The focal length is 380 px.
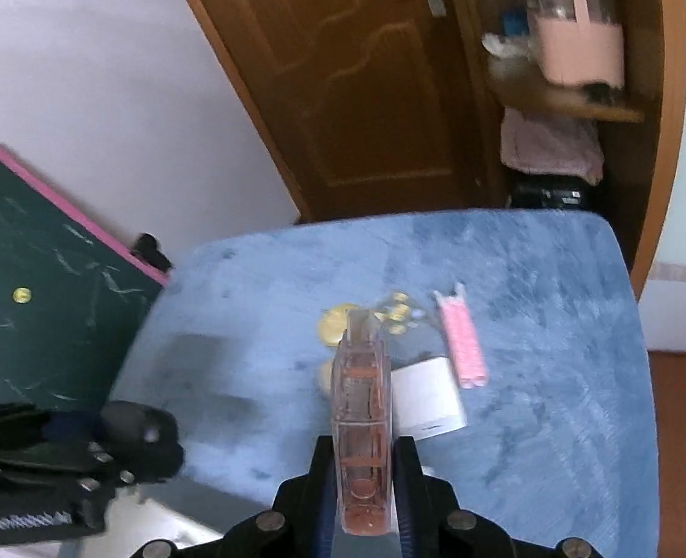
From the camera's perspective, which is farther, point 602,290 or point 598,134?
point 598,134

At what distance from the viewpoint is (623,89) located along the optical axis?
0.531 metres

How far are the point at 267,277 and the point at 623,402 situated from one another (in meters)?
0.441

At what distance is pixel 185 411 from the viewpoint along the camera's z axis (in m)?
0.400

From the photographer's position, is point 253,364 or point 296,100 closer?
point 253,364

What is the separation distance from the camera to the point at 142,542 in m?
0.279

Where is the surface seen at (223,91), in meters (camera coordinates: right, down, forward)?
(-0.453, -0.731, 1.270)

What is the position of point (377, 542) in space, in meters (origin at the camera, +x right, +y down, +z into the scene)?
(0.024, 0.199, 0.237)

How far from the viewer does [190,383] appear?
16.83 inches

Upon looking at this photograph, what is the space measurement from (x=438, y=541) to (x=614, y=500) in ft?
0.796

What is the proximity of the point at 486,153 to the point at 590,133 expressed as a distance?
44.9 centimetres

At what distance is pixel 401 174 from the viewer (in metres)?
1.459

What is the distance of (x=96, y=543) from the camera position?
23.5cm

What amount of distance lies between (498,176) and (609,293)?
109.2 centimetres

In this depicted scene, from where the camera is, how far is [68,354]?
558 mm

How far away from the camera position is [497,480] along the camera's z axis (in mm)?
239

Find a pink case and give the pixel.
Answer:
(364, 408)

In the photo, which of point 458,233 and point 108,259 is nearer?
point 458,233
